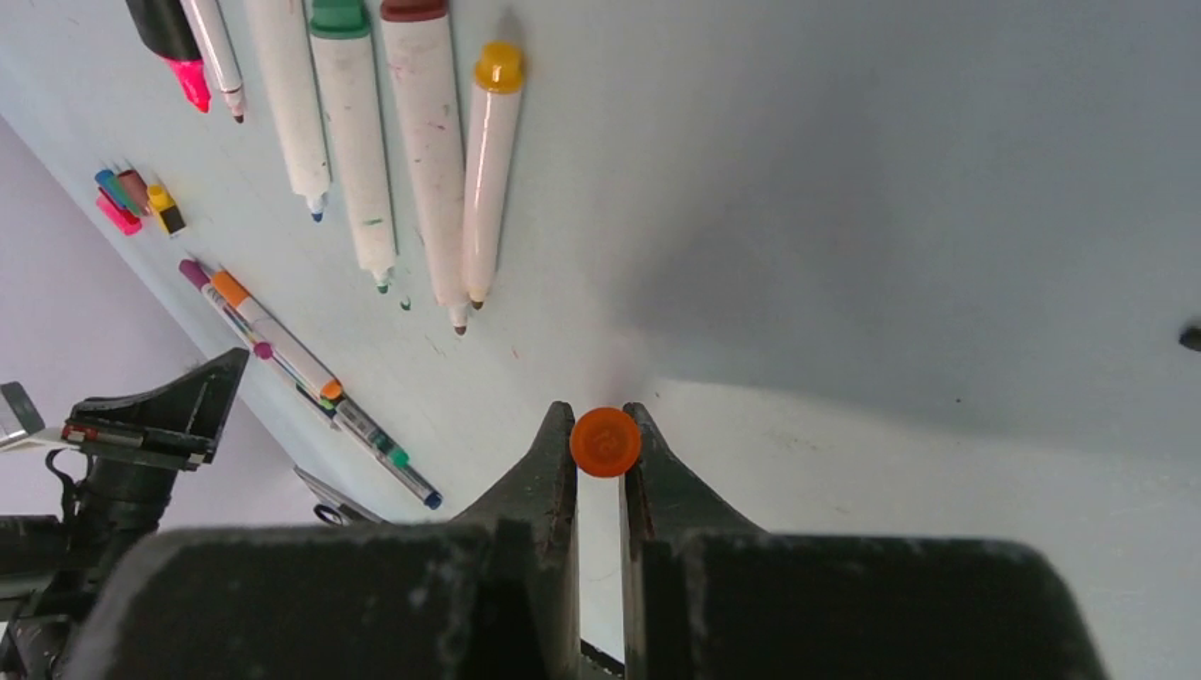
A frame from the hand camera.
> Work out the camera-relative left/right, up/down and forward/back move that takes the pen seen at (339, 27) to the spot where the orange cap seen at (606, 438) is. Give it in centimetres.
6.1 right, 9.0 down, 2.4 back
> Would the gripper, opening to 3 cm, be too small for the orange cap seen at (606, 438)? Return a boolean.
False
